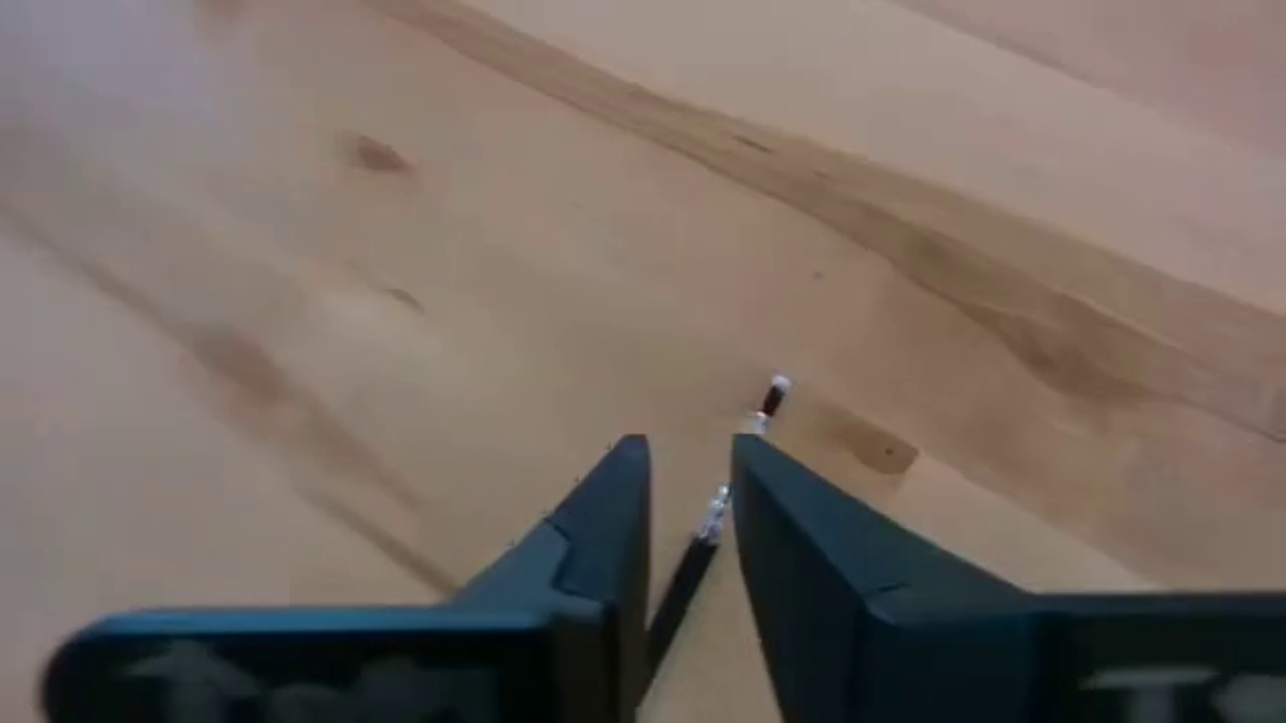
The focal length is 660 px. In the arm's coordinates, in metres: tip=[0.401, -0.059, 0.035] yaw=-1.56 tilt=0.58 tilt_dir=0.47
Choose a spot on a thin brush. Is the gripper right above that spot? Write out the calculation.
Thin brush: pixel (690, 577)
Spot straight below the gripper: (735, 464)
Offset right in the picture ≈ -0.011 m
Offset up in the picture ≈ -0.025 m
Picture right, in the arm's axes = (cos(yaw), sin(yaw)) = (cos(-1.56), sin(-1.56)) = (0.011, -1.000)
Picture up, in the arm's axes = (-sin(yaw), cos(yaw)) = (1.000, 0.011)
Move = offset right · picture right + offset up · picture up = -0.011 · (0.011, -1.000) + (-0.025) · (1.000, 0.011) = (-0.025, 0.011) m
Target = tip + move = (0.401, -0.059) + (-0.025, 0.011) = (0.376, -0.048) m
Length of the move = √((-0.025)² + 0.011²) = 0.027 m
Lined up (within 0.02 m)? 0.027 ≥ 0.02, so no
